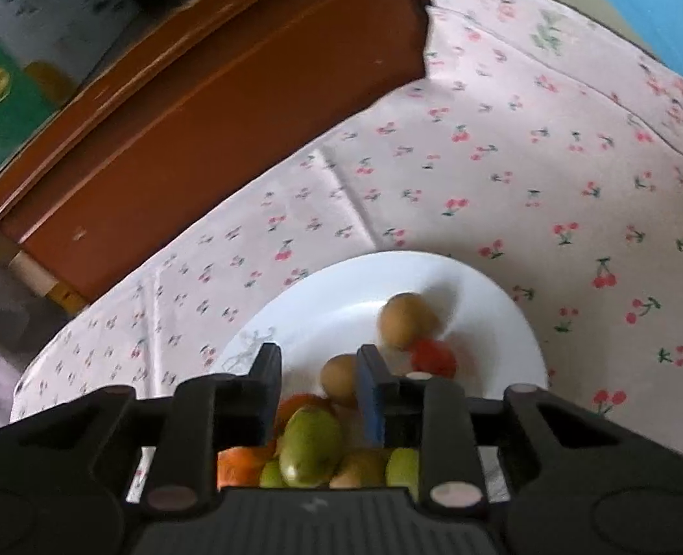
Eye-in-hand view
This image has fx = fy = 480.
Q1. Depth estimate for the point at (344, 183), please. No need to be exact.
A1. 35 centimetres

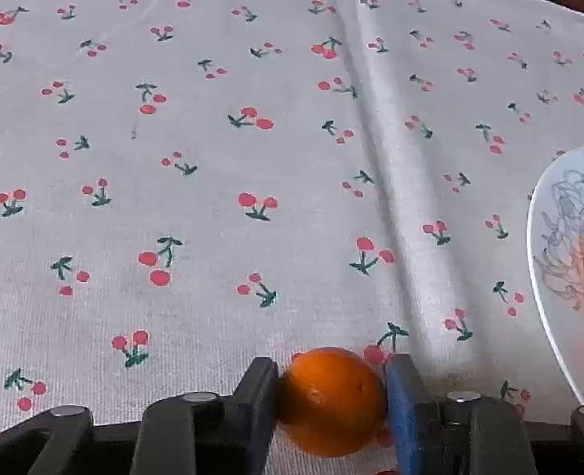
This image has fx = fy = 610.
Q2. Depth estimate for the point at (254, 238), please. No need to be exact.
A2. 20 centimetres

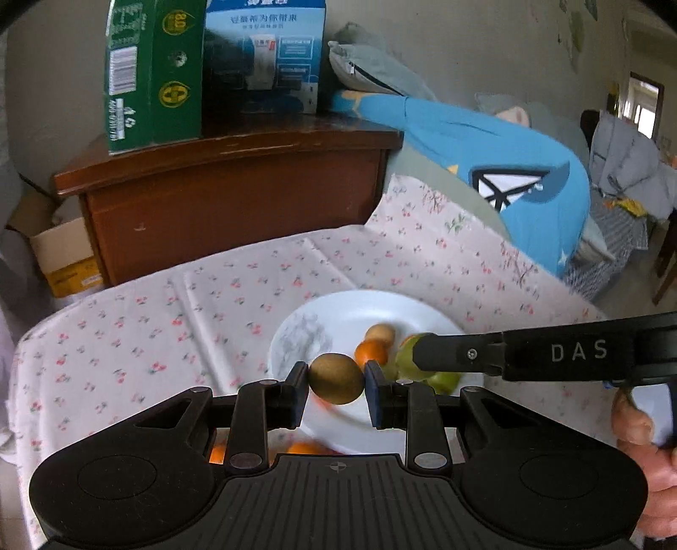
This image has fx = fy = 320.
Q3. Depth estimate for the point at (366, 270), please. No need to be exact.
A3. 42 centimetres

